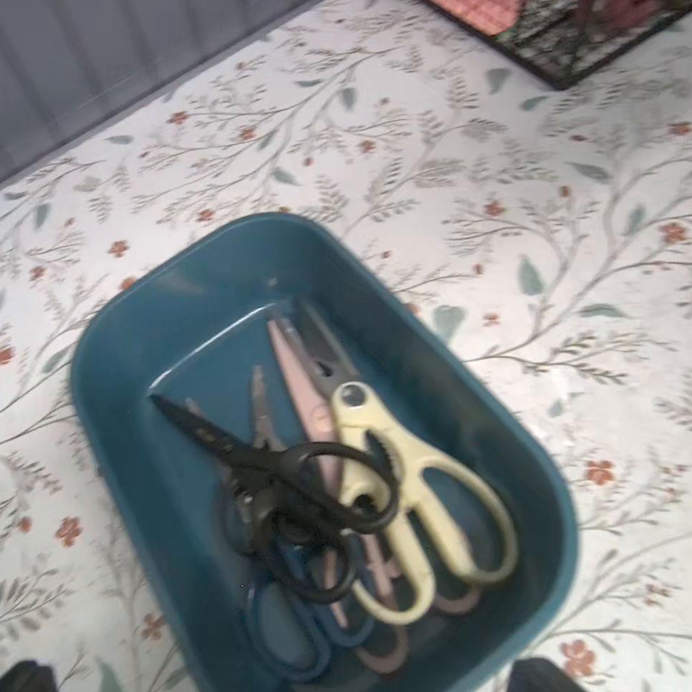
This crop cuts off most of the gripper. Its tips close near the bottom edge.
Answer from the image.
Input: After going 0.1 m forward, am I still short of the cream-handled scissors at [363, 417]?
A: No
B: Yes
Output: B
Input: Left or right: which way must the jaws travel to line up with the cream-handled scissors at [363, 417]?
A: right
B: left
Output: A
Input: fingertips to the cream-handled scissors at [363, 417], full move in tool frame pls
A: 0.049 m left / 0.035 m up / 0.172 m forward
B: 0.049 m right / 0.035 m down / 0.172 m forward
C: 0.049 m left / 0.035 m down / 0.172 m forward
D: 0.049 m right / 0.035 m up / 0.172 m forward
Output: B
